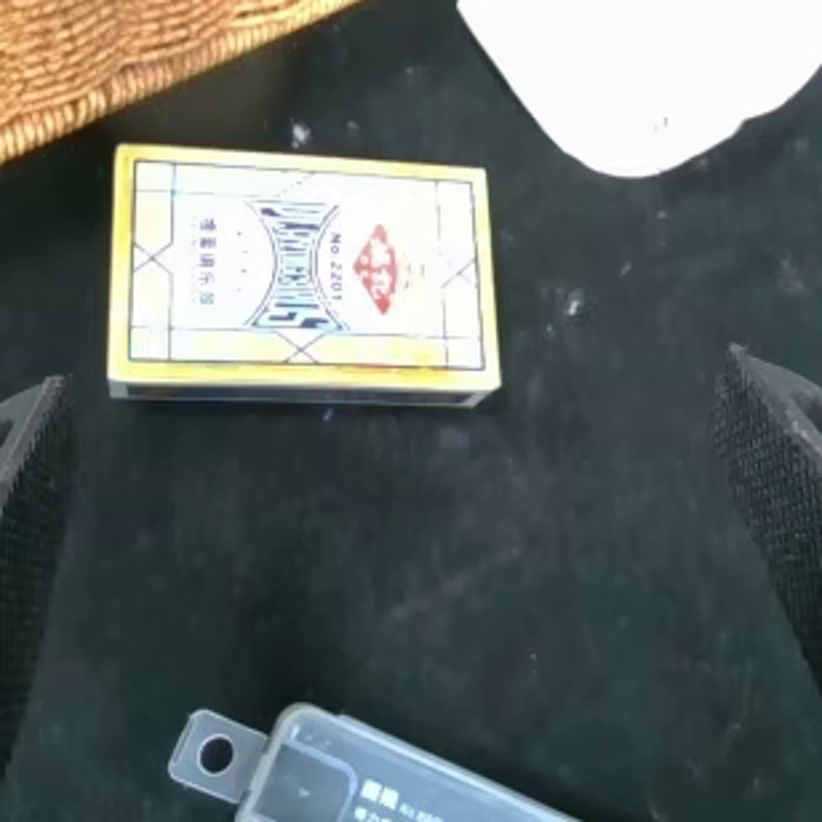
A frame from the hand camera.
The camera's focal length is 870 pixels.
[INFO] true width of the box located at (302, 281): 6 centimetres
